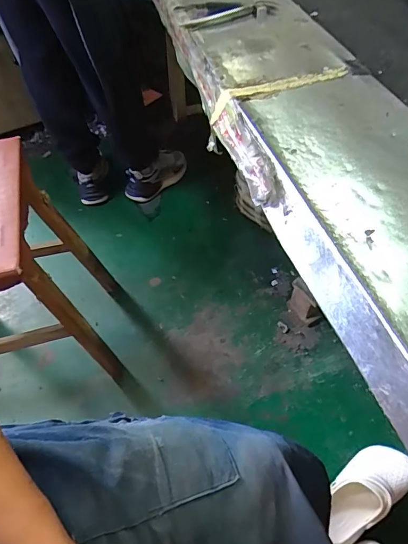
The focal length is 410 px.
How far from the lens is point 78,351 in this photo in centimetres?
107.8

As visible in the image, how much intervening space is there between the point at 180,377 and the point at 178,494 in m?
0.653

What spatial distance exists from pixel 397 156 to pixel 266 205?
0.572ft

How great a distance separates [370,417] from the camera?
3.292ft

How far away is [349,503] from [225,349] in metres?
0.455

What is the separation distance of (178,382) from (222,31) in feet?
2.665

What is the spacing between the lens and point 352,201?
46.2cm

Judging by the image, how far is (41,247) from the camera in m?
1.012

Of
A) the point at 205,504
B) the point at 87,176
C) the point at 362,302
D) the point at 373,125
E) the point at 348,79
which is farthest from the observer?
the point at 87,176

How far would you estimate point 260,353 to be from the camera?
3.683 ft

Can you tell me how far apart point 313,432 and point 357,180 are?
2.385 feet

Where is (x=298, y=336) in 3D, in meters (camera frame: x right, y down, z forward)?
(0.265, 0.182, 1.144)

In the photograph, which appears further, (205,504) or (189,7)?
(189,7)

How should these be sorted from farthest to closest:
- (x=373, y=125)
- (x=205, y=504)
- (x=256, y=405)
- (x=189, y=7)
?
1. (x=256, y=405)
2. (x=189, y=7)
3. (x=373, y=125)
4. (x=205, y=504)

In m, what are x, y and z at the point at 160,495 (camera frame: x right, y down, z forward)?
(-0.045, 0.234, 0.427)

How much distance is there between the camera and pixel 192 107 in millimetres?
1636

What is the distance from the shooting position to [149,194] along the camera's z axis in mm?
1439

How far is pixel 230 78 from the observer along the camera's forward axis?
64.2 centimetres

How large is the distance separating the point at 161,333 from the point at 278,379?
0.345m

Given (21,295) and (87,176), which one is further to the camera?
(87,176)

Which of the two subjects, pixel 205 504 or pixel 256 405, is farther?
pixel 256 405

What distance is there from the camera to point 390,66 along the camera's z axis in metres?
0.713

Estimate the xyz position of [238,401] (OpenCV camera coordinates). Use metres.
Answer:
(0.085, 0.325, 1.020)
